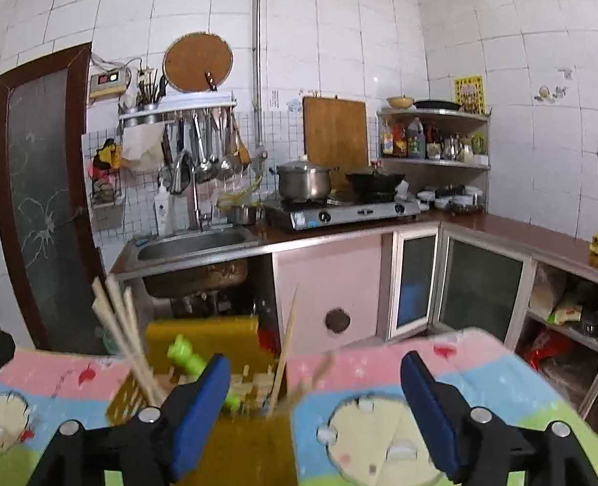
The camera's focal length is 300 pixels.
Q1. How far does point (x=505, y=449) lie from the point of view of this shot, in m? Reply in plain English.
A1. In this image, the depth of point (x=505, y=449) is roughly 0.05 meters.

Q2. Between point (x=558, y=214) and point (x=458, y=256), what's the distance, in m? Reply in plain English.
A2. Straight-line distance, point (x=558, y=214) to point (x=458, y=256): 0.72 meters.

Q3. What's the z-distance of point (x=357, y=180) from the camera, in m? Reply in plain English.
A3. The depth of point (x=357, y=180) is 1.51 meters.

Q4. Point (x=458, y=256) and point (x=437, y=144): which one is nearer to the camera? Reply in plain English.
A4. Checking point (x=458, y=256) against point (x=437, y=144), the one with less depth is point (x=458, y=256).

